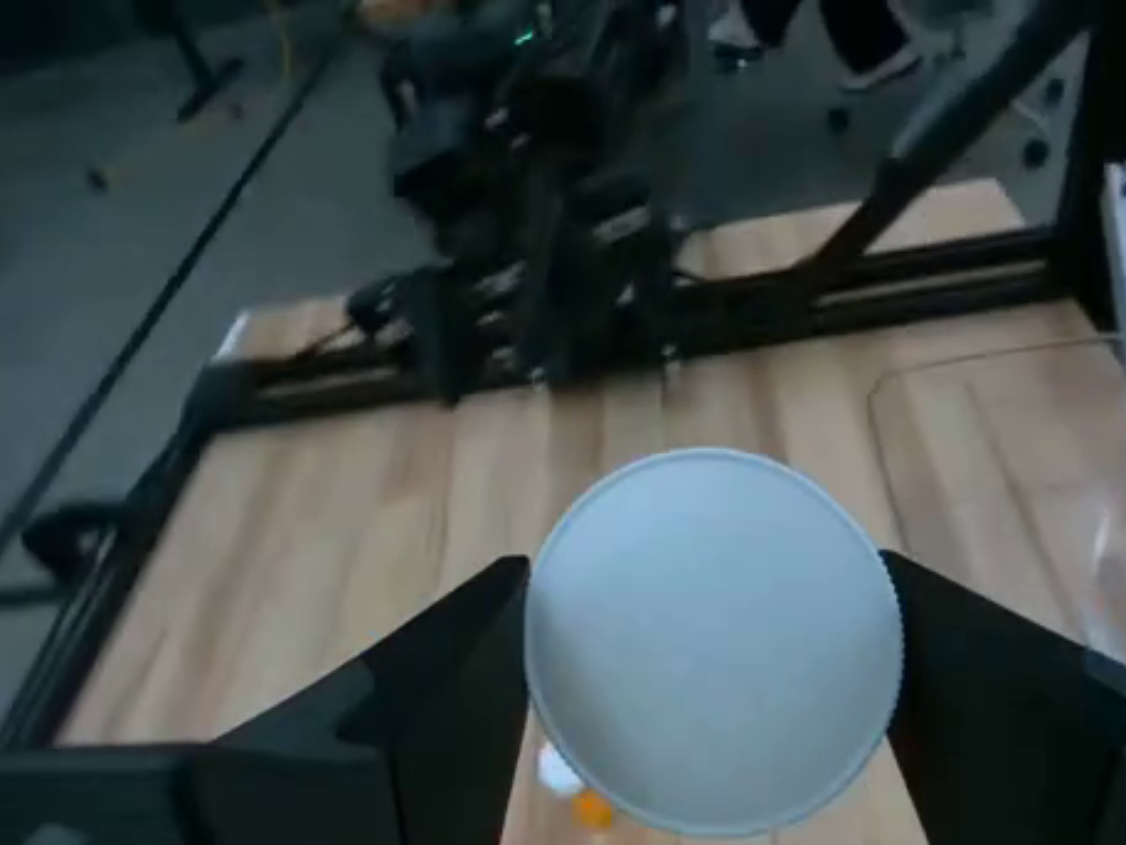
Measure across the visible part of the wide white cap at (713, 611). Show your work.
Real span ≈ 4.4 cm
Edge pixels: (713, 449), (713, 833)
Span in the image = 833 − 449 = 384 px
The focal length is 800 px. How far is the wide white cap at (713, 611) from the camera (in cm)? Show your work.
Distance = focal length × real span ÷ span in the image = 800 × 4.4 ÷ 384 = 9.2 cm
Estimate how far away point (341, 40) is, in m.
4.251
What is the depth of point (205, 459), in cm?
68.6
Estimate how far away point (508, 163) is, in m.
0.400
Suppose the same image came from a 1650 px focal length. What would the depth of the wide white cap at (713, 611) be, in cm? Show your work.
Distance = focal length × real span ÷ span in the image = 1650 × 4.4 ÷ 384 = 18.9 cm
